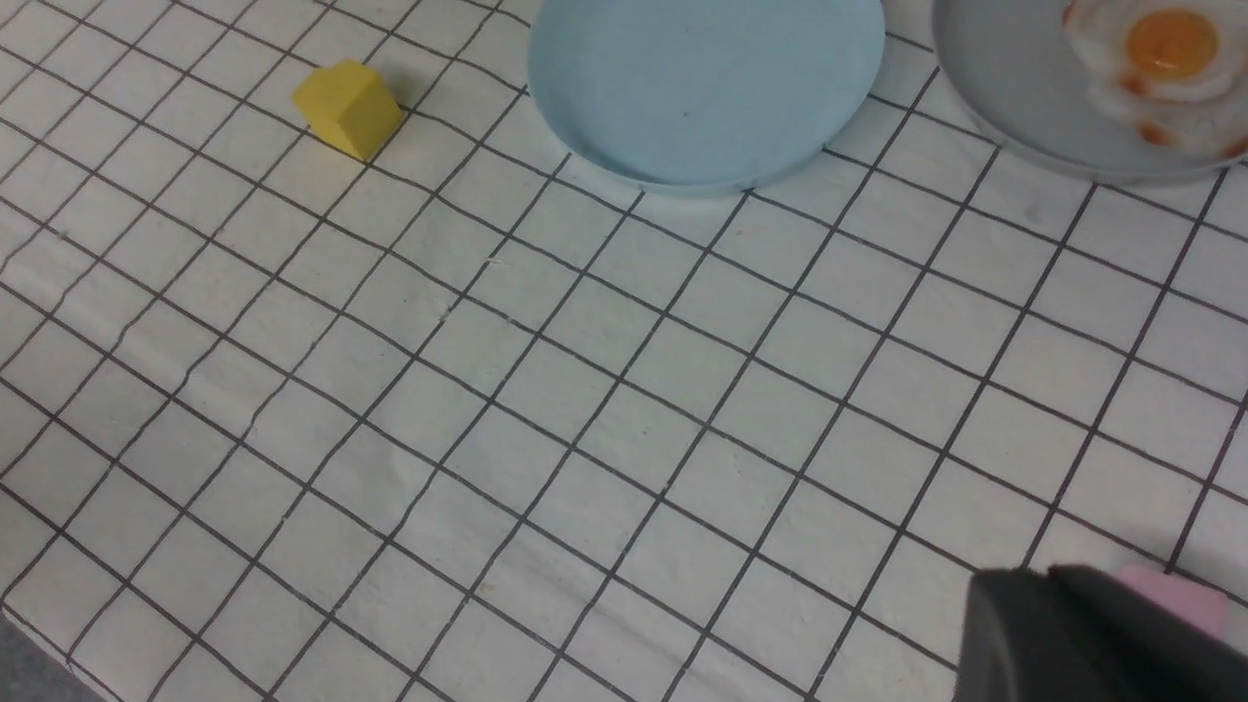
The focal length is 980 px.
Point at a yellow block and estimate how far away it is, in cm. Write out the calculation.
Pixel: (344, 100)
Opposite edges: (319, 137), (379, 77)
Size in pixels = √((379 - 319)² + (137 - 77)²) = 85 px
Real size ≈ 4.7 cm
Distance from the camera = focal length × real size / size in pixels = 980 × 4.7 / 85 = 54.2 cm
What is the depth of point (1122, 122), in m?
0.479
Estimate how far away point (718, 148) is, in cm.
50.8
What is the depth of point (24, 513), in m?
0.483
